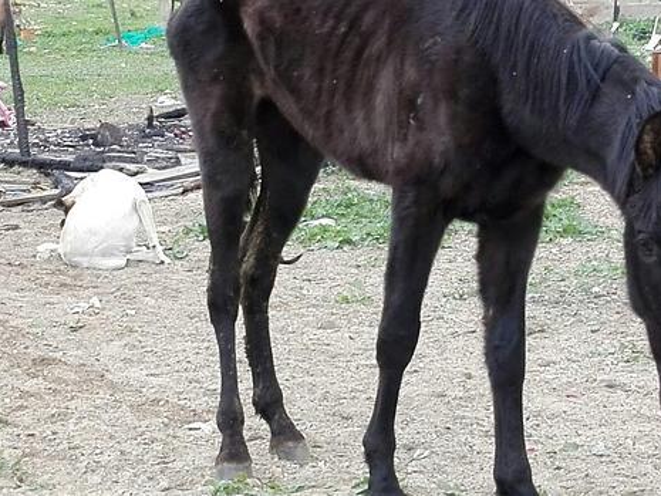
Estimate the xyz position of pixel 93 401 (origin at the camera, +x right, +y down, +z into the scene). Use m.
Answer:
(-1.09, 0.71, 6.23)

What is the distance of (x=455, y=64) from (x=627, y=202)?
2.84ft

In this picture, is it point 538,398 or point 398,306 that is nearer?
point 398,306

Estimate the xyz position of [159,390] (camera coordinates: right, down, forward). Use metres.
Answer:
(-0.82, 0.68, 6.49)

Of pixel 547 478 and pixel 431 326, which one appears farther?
pixel 431 326

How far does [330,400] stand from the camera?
6276mm

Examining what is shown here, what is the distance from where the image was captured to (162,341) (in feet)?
24.4

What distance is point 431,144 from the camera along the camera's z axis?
4523 millimetres

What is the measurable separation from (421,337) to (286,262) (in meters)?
0.90

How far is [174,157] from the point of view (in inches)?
548

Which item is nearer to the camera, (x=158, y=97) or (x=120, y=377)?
(x=120, y=377)

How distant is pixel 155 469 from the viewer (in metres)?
5.34

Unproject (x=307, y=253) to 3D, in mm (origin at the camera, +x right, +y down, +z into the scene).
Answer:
(-163, 41, 9673)

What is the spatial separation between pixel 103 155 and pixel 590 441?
903cm

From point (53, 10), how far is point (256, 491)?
1355 inches

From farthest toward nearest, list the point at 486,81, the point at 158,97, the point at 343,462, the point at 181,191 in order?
1. the point at 158,97
2. the point at 181,191
3. the point at 343,462
4. the point at 486,81

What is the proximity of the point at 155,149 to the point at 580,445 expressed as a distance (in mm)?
9590

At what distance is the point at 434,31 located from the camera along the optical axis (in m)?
4.59

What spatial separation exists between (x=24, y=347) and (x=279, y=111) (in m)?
2.42

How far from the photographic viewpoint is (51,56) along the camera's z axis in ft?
93.8

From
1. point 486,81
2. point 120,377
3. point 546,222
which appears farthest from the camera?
point 546,222

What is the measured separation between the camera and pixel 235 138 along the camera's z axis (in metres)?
5.50

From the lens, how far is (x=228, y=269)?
557 cm
